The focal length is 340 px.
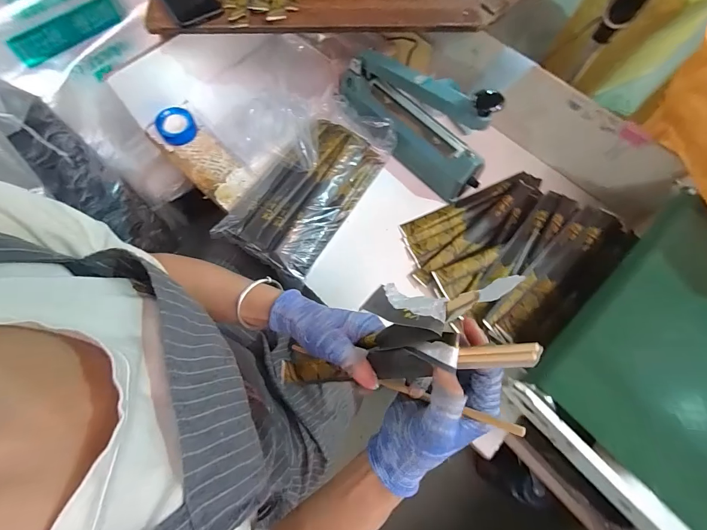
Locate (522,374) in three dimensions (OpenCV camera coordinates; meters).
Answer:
(0.208, 0.134, 0.419)

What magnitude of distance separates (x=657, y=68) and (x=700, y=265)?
1370mm

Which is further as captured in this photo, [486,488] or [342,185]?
[486,488]

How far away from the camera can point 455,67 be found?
2.129 feet

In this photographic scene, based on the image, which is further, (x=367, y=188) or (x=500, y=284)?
(x=367, y=188)

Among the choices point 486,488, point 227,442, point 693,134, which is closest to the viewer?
point 227,442

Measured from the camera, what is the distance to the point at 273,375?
1.715ft

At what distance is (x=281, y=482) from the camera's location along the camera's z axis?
30.4 centimetres

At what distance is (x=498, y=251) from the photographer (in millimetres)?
560

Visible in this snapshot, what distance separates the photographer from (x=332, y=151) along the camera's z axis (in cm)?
59.4

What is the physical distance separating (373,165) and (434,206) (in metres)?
0.132

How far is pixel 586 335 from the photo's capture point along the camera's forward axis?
41.6cm

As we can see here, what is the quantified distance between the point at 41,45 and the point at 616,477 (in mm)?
1400

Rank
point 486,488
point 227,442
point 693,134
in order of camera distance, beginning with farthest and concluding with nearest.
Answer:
1. point 486,488
2. point 693,134
3. point 227,442

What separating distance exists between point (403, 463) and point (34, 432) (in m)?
0.226

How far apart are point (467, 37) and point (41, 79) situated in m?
1.050

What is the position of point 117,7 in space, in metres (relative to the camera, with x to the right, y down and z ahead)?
(-0.626, -0.682, 0.915)

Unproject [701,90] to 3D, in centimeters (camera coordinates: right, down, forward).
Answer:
(47.7, -24.0, 46.5)

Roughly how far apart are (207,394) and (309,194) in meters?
0.387

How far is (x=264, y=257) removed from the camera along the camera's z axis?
1.802 ft

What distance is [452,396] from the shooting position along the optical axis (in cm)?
23.3

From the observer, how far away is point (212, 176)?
63.9 cm

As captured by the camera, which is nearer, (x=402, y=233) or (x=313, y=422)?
(x=313, y=422)
